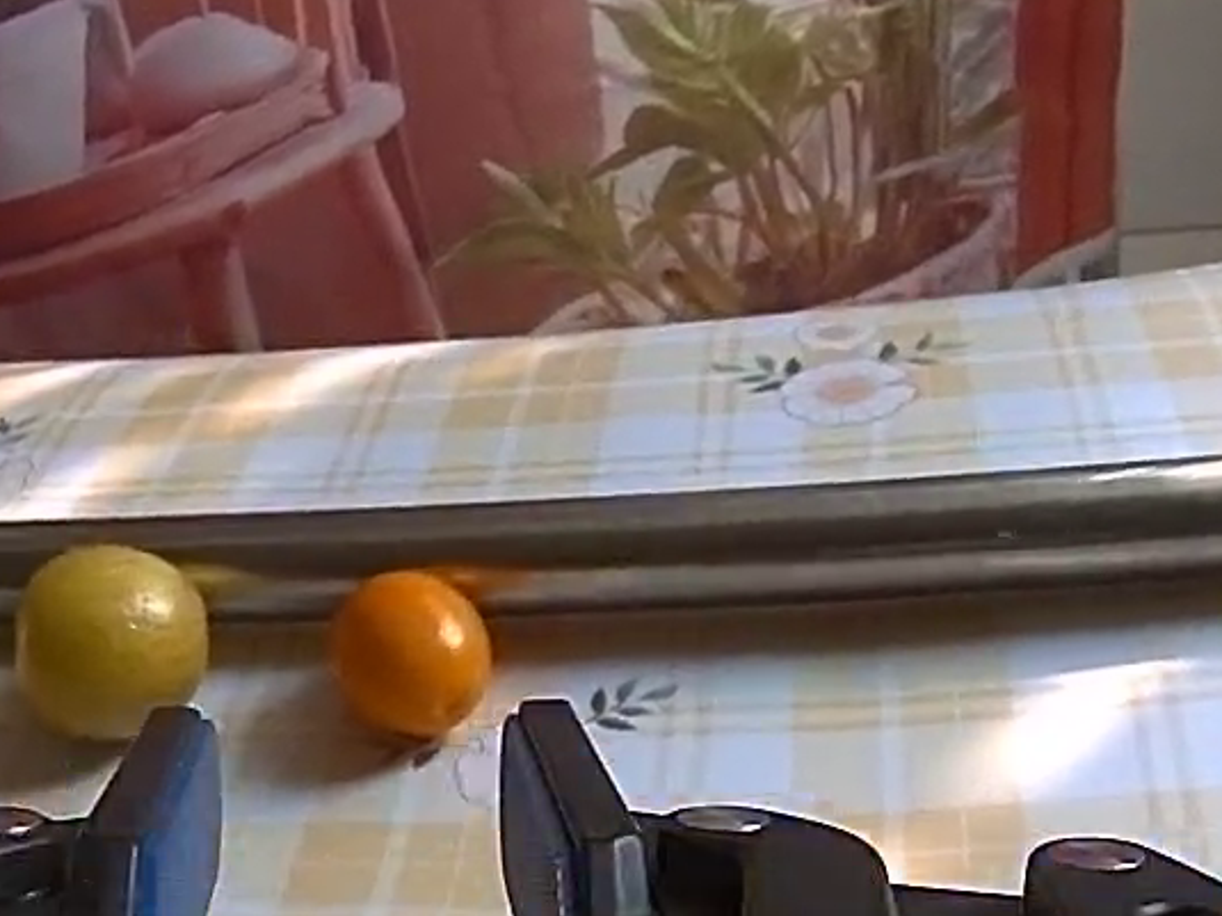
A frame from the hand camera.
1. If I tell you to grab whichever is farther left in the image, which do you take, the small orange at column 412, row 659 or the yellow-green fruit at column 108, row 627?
The yellow-green fruit.
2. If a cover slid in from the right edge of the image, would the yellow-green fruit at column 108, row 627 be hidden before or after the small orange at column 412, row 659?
After.
